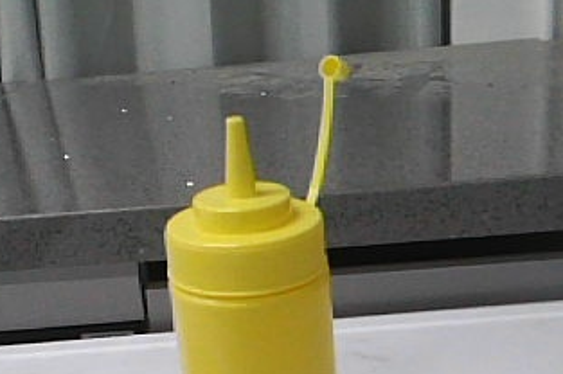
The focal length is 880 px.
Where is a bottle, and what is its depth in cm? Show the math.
Location: (247, 245)
Endpoints: (169, 283), (329, 285)
Size in pixels = √((329 - 169)² + (285 - 283)²) = 160 px
Physical size ≈ 6.0 cm
Depth = focal length · physical size / size in pixels = 880 · 6.0 / 160 = 33.0 cm
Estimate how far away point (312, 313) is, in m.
0.327
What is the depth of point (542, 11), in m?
1.139
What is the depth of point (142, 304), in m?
0.641
